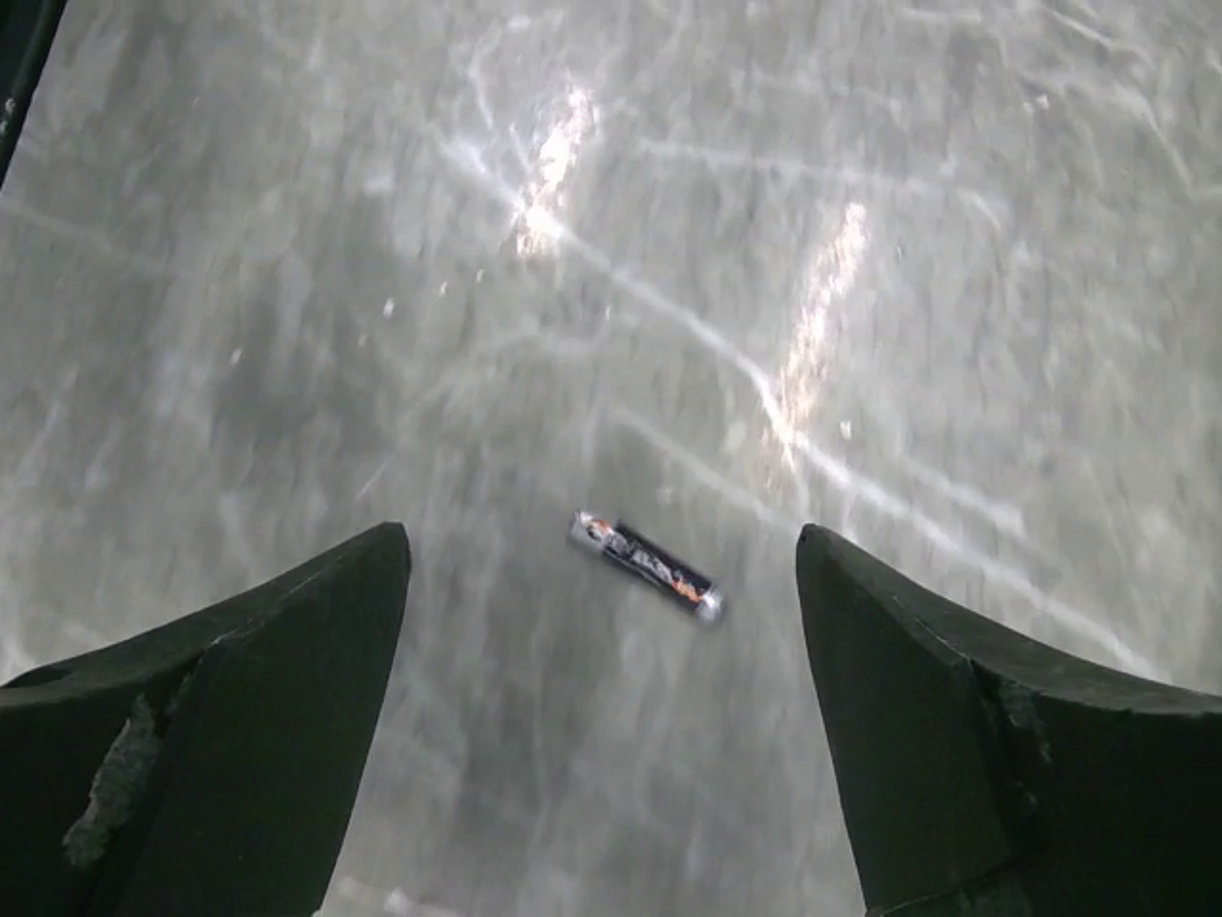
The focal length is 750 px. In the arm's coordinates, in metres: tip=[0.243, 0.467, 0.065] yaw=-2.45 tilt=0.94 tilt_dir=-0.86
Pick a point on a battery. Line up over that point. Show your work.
Battery: pixel (600, 535)
Going straight down, the gripper lands at: (611, 536)
Gap right in the image ≈ -0.002 m
Gap up in the image ≈ 0.001 m
Image right, in the arm's axes = (cos(yaw), sin(yaw)) = (cos(-2.45), sin(-2.45)) = (-0.770, -0.638)
Image up, in the arm's axes = (-sin(yaw), cos(yaw)) = (0.638, -0.770)
Move = gap right × image right + gap up × image up = -0.002 × (-0.770, -0.638) + 0.001 × (0.638, -0.770) = (0.002, 0.001) m
Target = tip + move = (0.243, 0.467) + (0.002, 0.001) = (0.245, 0.468) m
Distance to move = √(0.002² + 0.001²) = 0.002 m
Lined up to begin with (within 0.02 m)? 0.002 < 0.02, so yes
